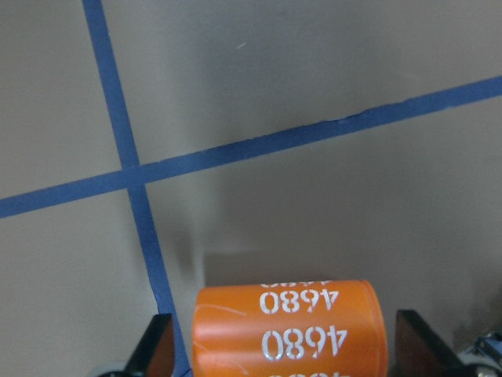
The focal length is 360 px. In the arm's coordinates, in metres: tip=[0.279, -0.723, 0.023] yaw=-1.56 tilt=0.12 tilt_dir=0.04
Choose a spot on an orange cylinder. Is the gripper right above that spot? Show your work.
Orange cylinder: pixel (307, 329)
Spot straight below the gripper: (281, 320)
Error right in the image: about 0.010 m
Error up in the image: about 0.000 m
Image right, in the arm's axes = (cos(yaw), sin(yaw)) = (cos(-1.56), sin(-1.56)) = (0.011, -1.000)
Image up, in the arm's axes = (-sin(yaw), cos(yaw)) = (1.000, 0.011)
Move = error right * image right + error up * image up = 0.010 * (0.011, -1.000) + 0.000 * (1.000, 0.011) = (0.000, -0.010) m
Goal = tip + move = (0.279, -0.723) + (0.000, -0.010) = (0.279, -0.733) m
Length of the move = sqrt(0.000^2 + (-0.010)^2) = 0.010 m
Lined up (within 0.02 m)? 0.010 < 0.02, so yes
